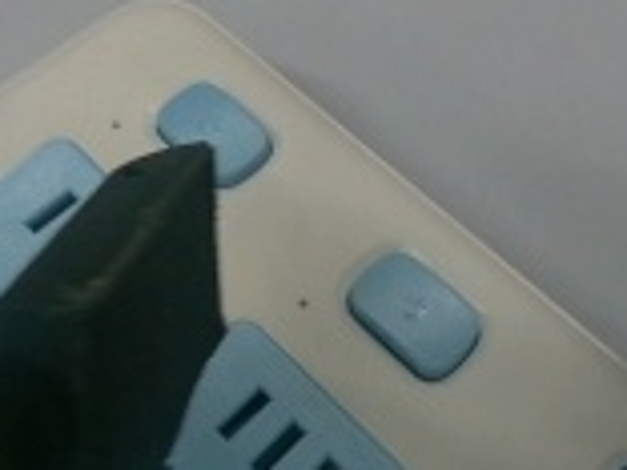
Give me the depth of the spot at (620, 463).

about 11.0 cm

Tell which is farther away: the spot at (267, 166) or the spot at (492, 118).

the spot at (492, 118)

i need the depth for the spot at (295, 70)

about 17.9 cm

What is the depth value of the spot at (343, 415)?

about 11.5 cm

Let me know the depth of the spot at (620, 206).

about 16.0 cm

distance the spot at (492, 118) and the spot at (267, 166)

about 5.8 cm

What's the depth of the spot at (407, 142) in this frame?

about 16.9 cm

